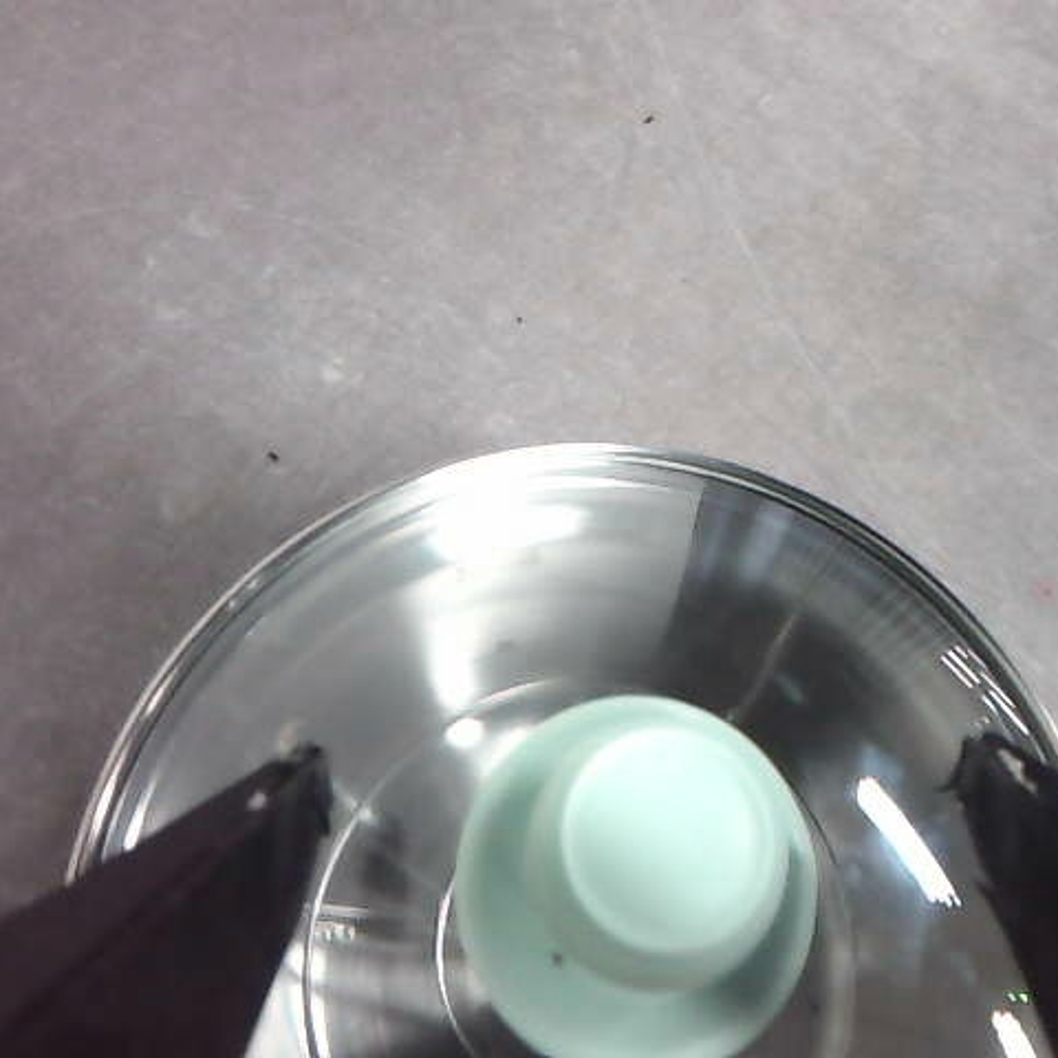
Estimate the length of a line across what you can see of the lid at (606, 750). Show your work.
True size: about 15.2 cm
Edge pixels: (113, 752), (1054, 749)
Size in pixels = sqrt((1054 - 113)^2 + (752 - 749)^2) = 941 px
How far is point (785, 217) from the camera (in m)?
0.422
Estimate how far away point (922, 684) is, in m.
0.184
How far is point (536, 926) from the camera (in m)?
0.125
